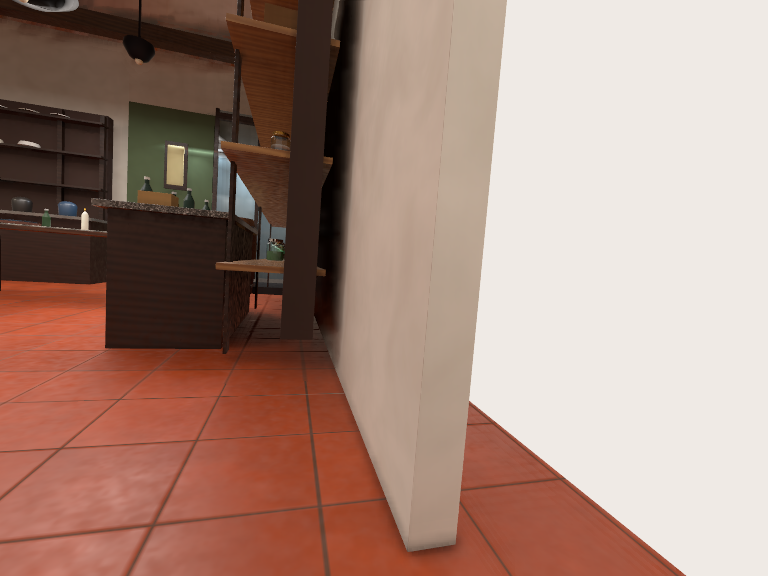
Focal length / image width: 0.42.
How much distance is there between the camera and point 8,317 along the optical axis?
8.871 ft

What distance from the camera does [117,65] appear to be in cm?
571.5

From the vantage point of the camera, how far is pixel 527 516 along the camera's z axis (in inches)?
36.03

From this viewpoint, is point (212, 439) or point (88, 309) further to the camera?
point (88, 309)

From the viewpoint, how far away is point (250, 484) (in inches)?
37.78

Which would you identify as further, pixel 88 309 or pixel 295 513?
pixel 88 309

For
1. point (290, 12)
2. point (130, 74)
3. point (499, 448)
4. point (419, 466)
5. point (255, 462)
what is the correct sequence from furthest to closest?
point (130, 74)
point (290, 12)
point (499, 448)
point (255, 462)
point (419, 466)

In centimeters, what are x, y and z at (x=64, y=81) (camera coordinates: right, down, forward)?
(-516.8, -334.0, 555.0)

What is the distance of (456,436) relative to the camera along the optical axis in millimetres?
778

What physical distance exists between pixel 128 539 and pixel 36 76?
7.876m

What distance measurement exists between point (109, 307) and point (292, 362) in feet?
3.794

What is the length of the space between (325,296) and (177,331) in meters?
1.052

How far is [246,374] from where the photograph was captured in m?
1.830

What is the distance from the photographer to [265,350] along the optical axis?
2316 mm

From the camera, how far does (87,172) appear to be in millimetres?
5448

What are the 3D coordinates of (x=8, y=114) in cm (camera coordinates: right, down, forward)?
(-561.6, -259.5, 513.2)

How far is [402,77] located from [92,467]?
1439mm

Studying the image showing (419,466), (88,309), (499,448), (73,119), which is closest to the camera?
(419,466)

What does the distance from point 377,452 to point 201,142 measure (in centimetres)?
661.3

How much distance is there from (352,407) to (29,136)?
23.120 ft

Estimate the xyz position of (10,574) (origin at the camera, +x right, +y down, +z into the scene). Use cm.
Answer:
(-71.1, 54.6, 65.4)

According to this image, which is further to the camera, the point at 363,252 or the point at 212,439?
the point at 363,252

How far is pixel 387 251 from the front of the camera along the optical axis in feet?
3.492
